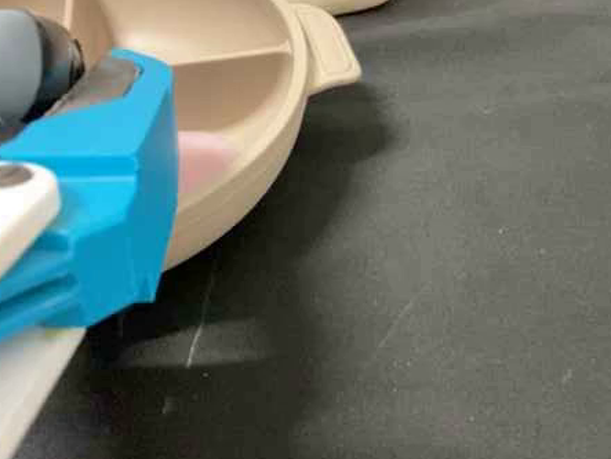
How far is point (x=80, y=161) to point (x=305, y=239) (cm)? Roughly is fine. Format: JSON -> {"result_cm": 14}
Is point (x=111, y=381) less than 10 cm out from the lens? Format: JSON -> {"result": false}
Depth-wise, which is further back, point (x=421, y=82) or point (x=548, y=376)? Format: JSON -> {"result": "point (x=421, y=82)"}
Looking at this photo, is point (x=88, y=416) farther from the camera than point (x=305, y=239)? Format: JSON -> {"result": false}
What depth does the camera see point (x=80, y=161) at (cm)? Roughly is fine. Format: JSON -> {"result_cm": 8}
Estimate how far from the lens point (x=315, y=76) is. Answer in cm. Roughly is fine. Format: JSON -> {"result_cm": 21}
